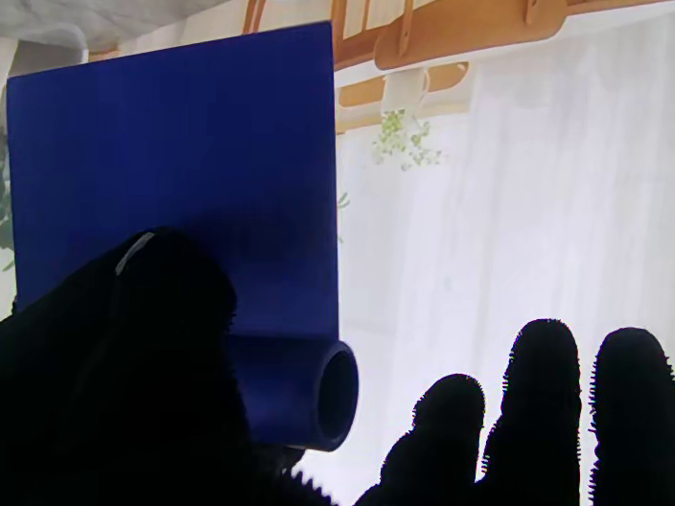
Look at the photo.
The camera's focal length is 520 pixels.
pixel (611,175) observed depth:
0.314 metres
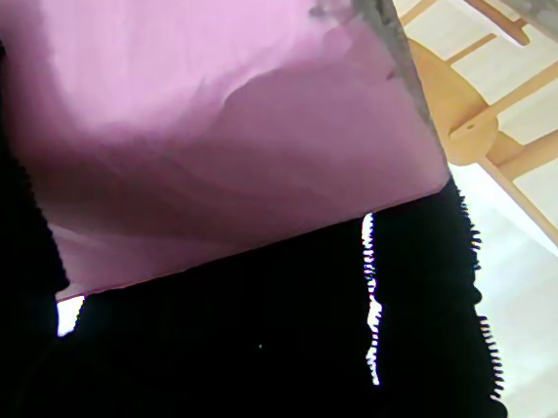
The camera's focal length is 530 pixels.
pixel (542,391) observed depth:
0.366 metres
